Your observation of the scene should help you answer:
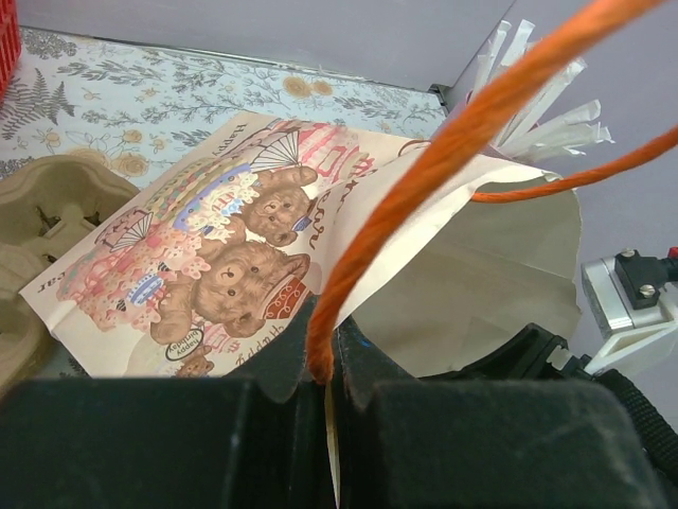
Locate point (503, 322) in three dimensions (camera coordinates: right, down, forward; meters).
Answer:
(0.096, 0.036, 0.229)

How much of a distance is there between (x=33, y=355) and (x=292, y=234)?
0.22 meters

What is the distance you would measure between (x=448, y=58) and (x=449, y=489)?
0.74 m

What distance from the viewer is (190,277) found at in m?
0.21

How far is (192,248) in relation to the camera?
0.709 ft

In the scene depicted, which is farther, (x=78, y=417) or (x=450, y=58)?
(x=450, y=58)

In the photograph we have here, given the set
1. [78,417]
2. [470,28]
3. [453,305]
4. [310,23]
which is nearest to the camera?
[78,417]

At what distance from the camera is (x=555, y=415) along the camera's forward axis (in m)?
0.03

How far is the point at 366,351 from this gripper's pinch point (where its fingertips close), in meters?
0.06

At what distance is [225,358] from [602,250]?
0.49m

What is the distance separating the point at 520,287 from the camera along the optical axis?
225 millimetres

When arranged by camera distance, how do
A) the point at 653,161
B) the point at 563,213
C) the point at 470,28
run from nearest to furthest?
the point at 563,213 < the point at 653,161 < the point at 470,28

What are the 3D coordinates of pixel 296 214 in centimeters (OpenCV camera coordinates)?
(-1.8, -2.2, 21.5)

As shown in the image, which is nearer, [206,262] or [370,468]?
[370,468]

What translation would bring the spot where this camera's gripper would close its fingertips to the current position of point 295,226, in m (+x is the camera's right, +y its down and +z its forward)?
(-0.017, -0.034, 0.062)

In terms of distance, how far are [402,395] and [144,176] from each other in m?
0.45

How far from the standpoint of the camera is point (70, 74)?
446 mm

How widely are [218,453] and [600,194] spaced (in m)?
0.58

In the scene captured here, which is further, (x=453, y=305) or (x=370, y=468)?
(x=453, y=305)

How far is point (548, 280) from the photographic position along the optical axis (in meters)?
0.22

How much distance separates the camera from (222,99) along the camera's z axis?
512 millimetres

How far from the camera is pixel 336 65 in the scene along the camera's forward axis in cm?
63.0

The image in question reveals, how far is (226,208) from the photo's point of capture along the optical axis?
0.744 feet

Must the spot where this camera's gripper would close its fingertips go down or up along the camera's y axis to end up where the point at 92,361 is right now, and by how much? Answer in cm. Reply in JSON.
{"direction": "down", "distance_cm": 3.0}

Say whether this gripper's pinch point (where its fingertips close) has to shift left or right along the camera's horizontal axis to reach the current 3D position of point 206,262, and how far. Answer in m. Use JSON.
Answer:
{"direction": "left", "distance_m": 0.062}

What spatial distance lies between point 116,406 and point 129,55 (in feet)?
1.87

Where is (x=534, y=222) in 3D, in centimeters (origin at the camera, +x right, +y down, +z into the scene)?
(9.8, -1.7, 20.0)
